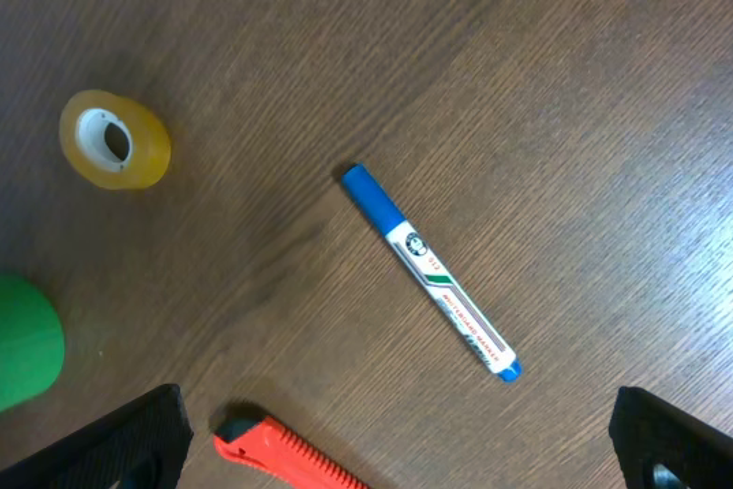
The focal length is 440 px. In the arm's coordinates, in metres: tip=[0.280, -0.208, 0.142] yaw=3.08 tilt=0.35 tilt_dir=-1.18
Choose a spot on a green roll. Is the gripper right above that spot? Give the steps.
Green roll: pixel (17, 335)
Going straight down, the gripper lands at: (445, 281)
Error right in the image ≈ -0.255 m
Error up in the image ≈ -0.041 m
Image right, in the arm's axes = (cos(yaw), sin(yaw)) = (cos(3.08), sin(3.08)) = (-0.998, 0.062)
Image up, in the arm's axes = (-sin(yaw), cos(yaw)) = (-0.062, -0.998)
Move = error right × image right + error up × image up = -0.255 × (-0.998, 0.062) + (-0.041) × (-0.062, -0.998) = (0.257, 0.025) m
New position = tip + move = (0.280, -0.208) + (0.257, 0.025) = (0.537, -0.183) m
Length of the move = √(0.257² + 0.025²) = 0.258 m
Lined up (within 0.02 m)? 0.258 ≥ 0.02, so no
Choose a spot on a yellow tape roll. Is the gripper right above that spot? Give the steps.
Yellow tape roll: pixel (123, 165)
Going straight down, the gripper lands at: (445, 281)
Error right in the image ≈ -0.181 m
Error up in the image ≈ 0.060 m
Image right, in the arm's axes = (cos(yaw), sin(yaw)) = (cos(3.08), sin(3.08)) = (-0.998, 0.062)
Image up, in the arm's axes = (-sin(yaw), cos(yaw)) = (-0.062, -0.998)
Move = error right × image right + error up × image up = -0.181 × (-0.998, 0.062) + 0.060 × (-0.062, -0.998) = (0.177, -0.071) m
New position = tip + move = (0.280, -0.208) + (0.177, -0.071) = (0.457, -0.279) m
Length of the move = √(0.177² + (-0.071)²) = 0.191 m
Lined up (within 0.02 m)? 0.191 ≥ 0.02, so no
